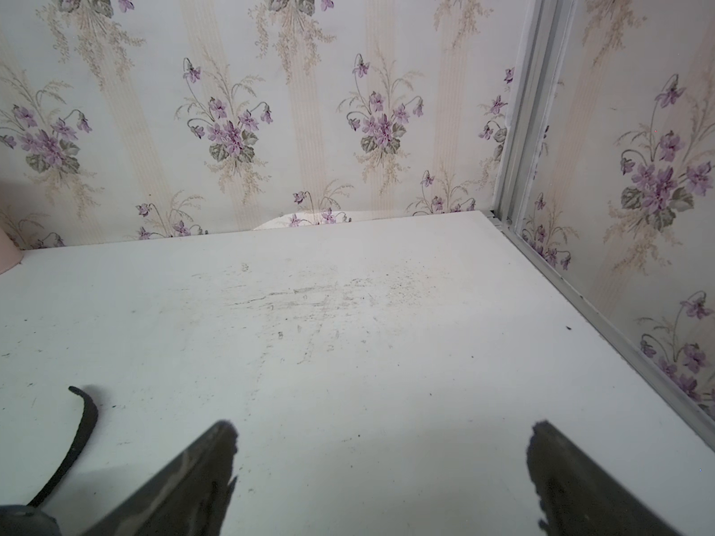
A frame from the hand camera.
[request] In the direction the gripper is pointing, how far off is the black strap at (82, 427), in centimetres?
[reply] 7.8
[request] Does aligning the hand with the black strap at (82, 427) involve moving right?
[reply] No.
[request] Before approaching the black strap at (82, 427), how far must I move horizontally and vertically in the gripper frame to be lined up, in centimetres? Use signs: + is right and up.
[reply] -20.8, -10.2
